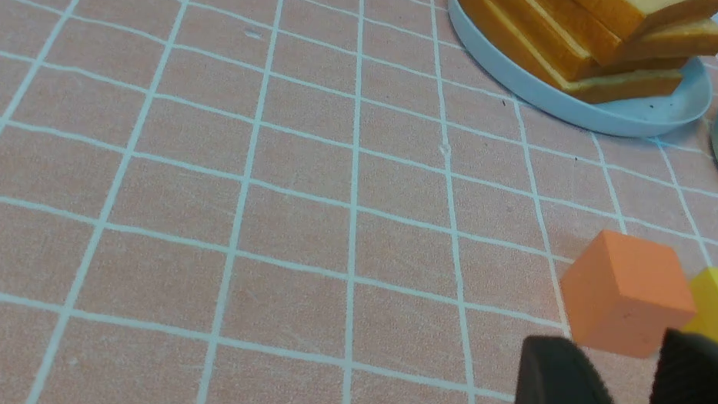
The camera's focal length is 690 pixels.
Work out the camera-relative left/right, up/down and forward/back move that takes the orange block at pixel (622, 314) to the spot where the toast slice at pixel (656, 81) is. (in millimeters) Use signs: + is right and down and forward.
=> [+82, -125, +156]
Is the orange block at pixel (622, 314) slimmer than 30 mm? Answer yes or no.
=> No
